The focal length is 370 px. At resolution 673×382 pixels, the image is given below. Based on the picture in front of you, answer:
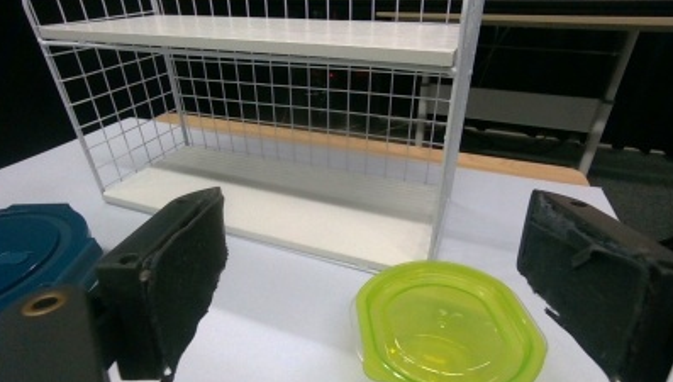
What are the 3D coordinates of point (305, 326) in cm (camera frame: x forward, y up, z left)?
(29.1, -10.7, 2.4)

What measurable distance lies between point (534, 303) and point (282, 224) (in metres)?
0.244

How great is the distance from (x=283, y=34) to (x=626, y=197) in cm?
186.9

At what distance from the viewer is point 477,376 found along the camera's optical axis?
19.0 cm

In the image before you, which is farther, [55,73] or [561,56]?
[561,56]

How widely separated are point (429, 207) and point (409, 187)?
0.149 ft

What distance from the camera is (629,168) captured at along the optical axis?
1.862 m

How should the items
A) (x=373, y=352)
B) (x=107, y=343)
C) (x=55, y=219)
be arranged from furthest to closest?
(x=55, y=219)
(x=373, y=352)
(x=107, y=343)

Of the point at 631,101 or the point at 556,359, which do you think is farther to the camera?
the point at 631,101

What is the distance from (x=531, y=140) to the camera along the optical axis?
212.2cm

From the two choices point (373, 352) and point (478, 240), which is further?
point (478, 240)

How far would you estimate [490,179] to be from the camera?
492 mm

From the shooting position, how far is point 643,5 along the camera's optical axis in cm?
118.6

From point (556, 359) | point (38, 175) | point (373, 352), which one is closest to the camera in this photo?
point (373, 352)

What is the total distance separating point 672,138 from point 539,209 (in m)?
2.539

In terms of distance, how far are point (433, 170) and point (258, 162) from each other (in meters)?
0.242

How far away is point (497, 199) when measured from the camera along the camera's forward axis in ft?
1.468

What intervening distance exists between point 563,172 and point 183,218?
0.602 meters

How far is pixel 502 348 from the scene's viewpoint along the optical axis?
0.671ft

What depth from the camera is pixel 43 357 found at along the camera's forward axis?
0.050m

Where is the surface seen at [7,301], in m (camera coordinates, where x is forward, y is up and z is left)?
(0.228, -0.069, 0.206)

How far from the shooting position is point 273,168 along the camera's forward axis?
0.494 meters

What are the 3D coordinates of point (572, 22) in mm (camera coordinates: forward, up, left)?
(1175, 539, -756)
